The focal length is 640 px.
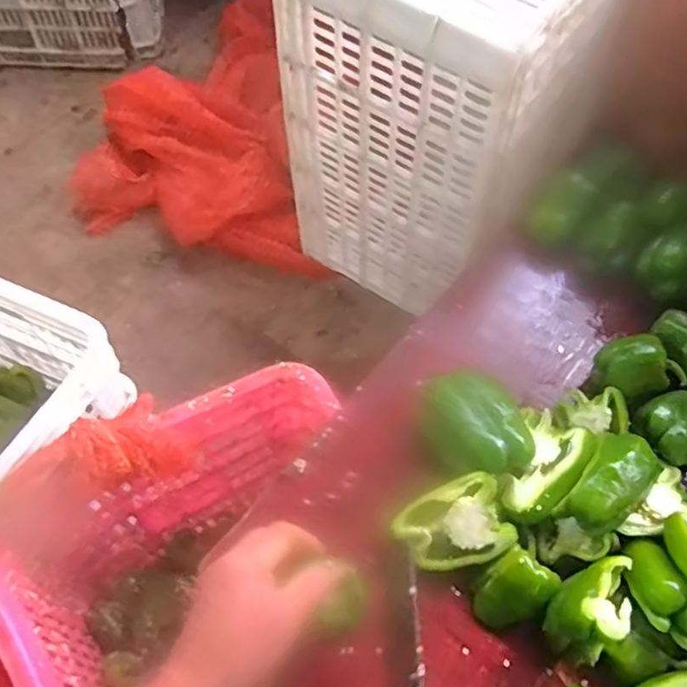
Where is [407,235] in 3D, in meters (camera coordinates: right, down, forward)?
(0.089, -0.144, 0.865)

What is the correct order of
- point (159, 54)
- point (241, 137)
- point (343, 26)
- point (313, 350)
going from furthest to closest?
point (159, 54), point (241, 137), point (313, 350), point (343, 26)

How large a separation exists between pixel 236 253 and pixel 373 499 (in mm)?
593

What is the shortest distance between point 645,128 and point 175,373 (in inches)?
27.55

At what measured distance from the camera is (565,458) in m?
0.529

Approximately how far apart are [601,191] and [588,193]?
14 millimetres

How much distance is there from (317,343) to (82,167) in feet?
1.737

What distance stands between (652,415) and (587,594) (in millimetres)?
186

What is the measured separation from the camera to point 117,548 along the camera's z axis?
74.2cm

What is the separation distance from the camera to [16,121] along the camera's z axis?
1.298 meters

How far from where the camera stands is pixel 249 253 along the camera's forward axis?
1.056 m

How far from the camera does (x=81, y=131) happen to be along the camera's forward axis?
51.03 inches

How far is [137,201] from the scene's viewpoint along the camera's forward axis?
1144 mm

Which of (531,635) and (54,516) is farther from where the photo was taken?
(54,516)

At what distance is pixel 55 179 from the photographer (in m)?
1.214

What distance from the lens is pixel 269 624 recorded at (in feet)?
1.449

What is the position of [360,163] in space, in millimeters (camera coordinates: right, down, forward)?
(25, -225, 813)

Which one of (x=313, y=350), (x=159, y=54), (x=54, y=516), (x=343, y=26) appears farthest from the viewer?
(x=159, y=54)

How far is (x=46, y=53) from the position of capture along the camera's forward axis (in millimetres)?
1359

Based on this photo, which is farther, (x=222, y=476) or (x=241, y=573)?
(x=222, y=476)

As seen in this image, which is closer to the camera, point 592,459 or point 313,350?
point 592,459

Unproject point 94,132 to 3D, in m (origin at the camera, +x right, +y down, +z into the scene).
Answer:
(-0.467, -0.402, 1.300)

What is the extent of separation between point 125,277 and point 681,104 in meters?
0.836
